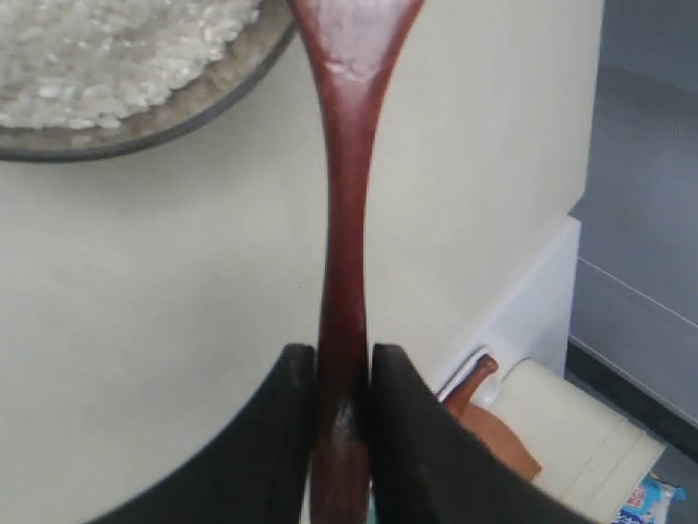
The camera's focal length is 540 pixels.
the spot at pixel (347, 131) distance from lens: 100 mm.
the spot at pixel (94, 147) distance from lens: 126 mm.
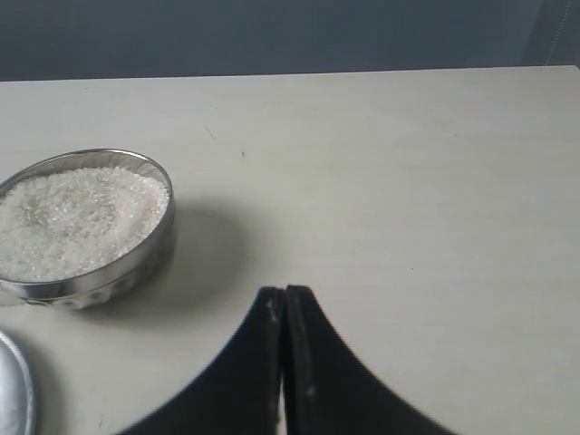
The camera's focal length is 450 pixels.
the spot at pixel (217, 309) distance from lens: 331 mm.
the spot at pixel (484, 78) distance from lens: 583 mm.
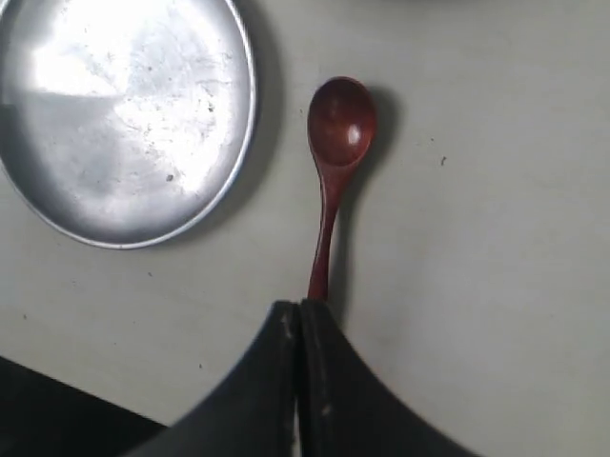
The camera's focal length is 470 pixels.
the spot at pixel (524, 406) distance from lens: 263 mm.
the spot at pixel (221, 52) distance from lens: 288 mm.
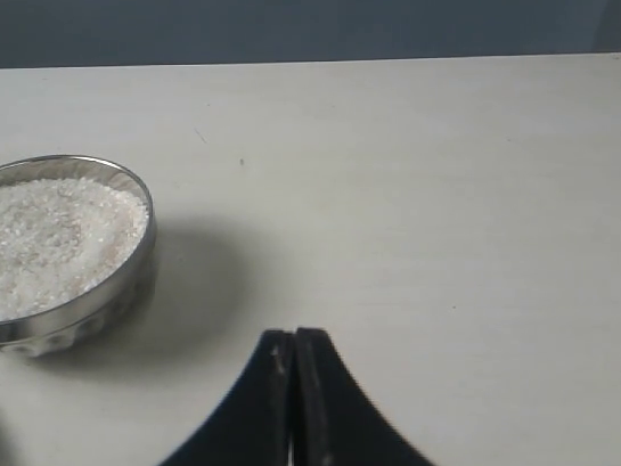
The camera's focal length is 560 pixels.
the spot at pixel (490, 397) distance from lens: 314 mm.
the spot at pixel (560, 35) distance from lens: 897 mm.
